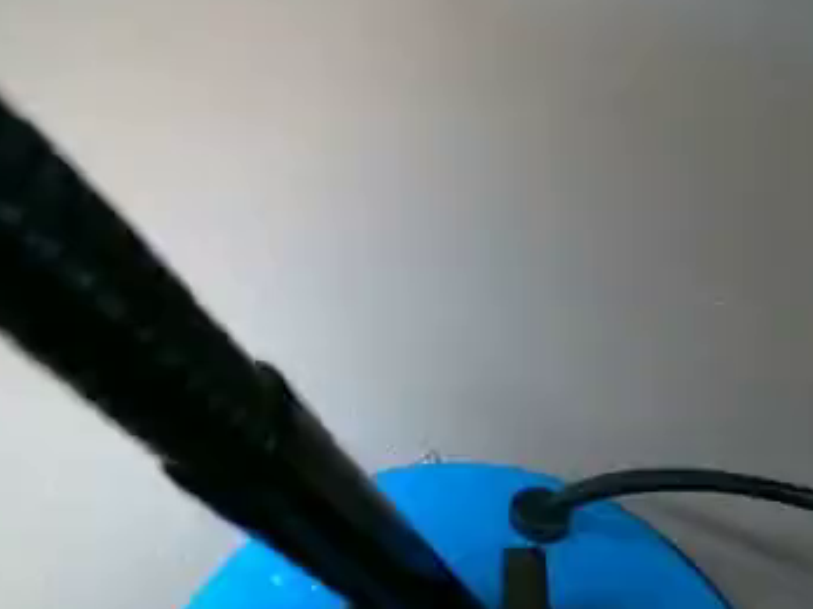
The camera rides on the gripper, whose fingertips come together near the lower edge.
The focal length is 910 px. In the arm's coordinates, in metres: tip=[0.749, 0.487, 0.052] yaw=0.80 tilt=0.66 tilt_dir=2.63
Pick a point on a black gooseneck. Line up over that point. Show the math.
Black gooseneck: at (287, 469)
Going straight down, the gripper lands at: (461, 588)
Gap right in the image ≈ 0.010 m (as if seen from straight overhead; perspective puts the point's pixel left of the landing spot)
Gap up in the image ≈ -0.007 m (as if seen from straight overhead; perspective puts the point's pixel above the landing spot)
Image right, in the arm's axes = (cos(yaw), sin(yaw)) = (cos(0.80), sin(0.80)) = (0.697, 0.717)
Image up, in the arm's axes = (-sin(yaw), cos(yaw)) = (-0.717, 0.697)
Move = gap right × image right + gap up × image up = 0.010 × (0.697, 0.717) + (-0.007) × (-0.717, 0.697) = (0.012, 0.002) m
Target = tip + move = (0.749, 0.487) + (0.012, 0.002) = (0.761, 0.489) m
Distance to move = √(0.012² + 0.002²) = 0.012 m
Lined up before the move (within 0.02 m)? 0.012 < 0.02, so yes
